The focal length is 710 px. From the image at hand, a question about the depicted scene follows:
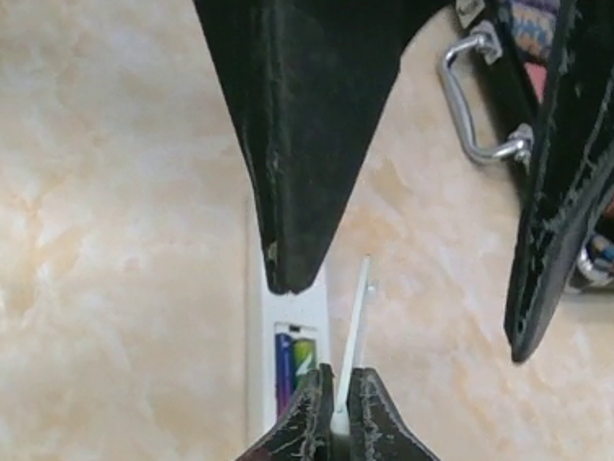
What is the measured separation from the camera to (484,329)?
414 mm

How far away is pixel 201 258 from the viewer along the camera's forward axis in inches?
13.93

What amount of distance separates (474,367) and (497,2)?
0.291m

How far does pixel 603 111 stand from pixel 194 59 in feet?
1.086

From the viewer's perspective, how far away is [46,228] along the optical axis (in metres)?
0.326

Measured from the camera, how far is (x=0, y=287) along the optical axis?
0.303m

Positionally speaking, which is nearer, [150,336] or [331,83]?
[331,83]

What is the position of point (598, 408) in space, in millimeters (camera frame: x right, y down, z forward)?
(184, 111, 422)

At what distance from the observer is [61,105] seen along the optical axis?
0.365 meters

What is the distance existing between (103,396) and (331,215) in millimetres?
162

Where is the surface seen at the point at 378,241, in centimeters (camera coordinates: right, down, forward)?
(4.3, 0.7, 41.2)

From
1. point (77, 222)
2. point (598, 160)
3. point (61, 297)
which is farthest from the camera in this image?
point (77, 222)

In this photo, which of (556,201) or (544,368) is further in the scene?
(544,368)

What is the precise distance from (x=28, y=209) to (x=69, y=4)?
0.135m

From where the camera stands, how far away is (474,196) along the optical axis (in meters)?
0.473

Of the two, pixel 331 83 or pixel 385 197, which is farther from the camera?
pixel 385 197

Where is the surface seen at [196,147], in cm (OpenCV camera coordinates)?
(-5.8, -4.4, 38.9)

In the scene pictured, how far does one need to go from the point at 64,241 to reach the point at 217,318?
3.02 inches

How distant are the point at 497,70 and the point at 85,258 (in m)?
0.331

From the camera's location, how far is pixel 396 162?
1.495 ft

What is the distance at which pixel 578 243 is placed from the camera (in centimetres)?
14.4

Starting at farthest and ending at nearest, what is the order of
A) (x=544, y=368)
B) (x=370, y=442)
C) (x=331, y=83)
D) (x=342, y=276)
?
(x=544, y=368) → (x=342, y=276) → (x=331, y=83) → (x=370, y=442)

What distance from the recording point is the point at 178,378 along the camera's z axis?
1.034ft
